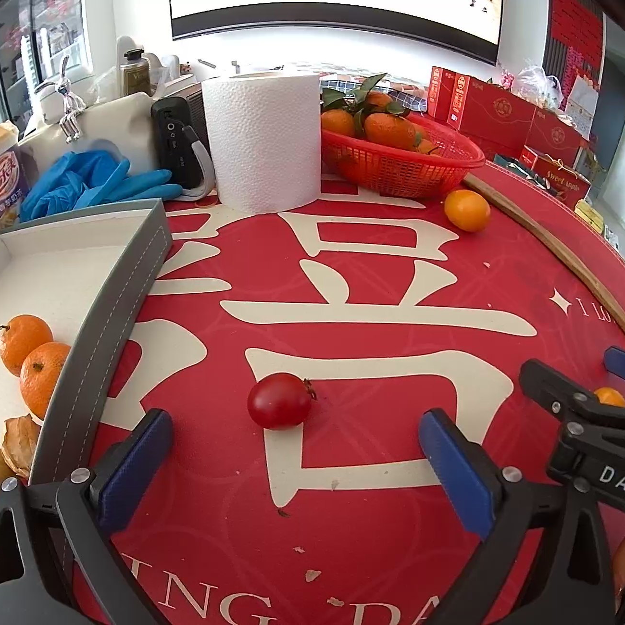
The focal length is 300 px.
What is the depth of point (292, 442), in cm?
10.9
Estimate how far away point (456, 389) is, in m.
0.121
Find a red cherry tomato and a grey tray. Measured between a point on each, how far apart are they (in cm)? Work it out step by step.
Red cherry tomato: at (280, 400), depth ~ 10.1 cm
Grey tray: at (111, 308), depth ~ 11.6 cm
Gap in the image plane ~ 8.6 cm
Depth gap = 11.6 - 10.1 = 1.5 cm
Distance = sqrt(gap in the image plane**2 + depth gap**2) = sqrt(8.6**2 + 1.5**2) = 8.7 cm
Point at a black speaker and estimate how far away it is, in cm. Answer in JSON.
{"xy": [176, 140], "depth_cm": 18.7}
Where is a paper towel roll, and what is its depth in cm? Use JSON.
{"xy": [262, 140], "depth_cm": 15.6}
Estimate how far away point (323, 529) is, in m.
0.089
